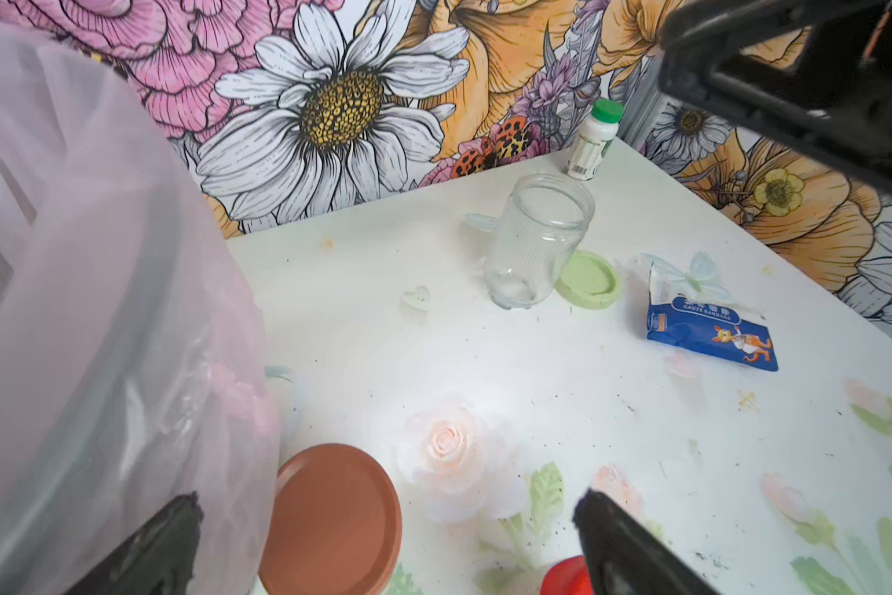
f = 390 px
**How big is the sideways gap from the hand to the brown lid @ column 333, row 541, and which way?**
3.2 cm left

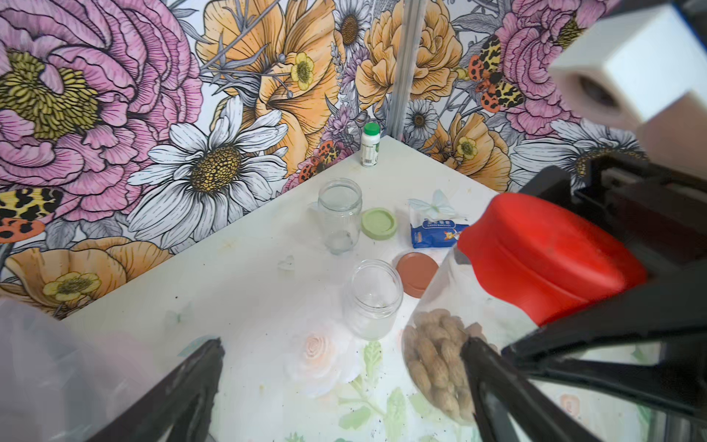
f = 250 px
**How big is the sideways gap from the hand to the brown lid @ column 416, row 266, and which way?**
13.4 cm right

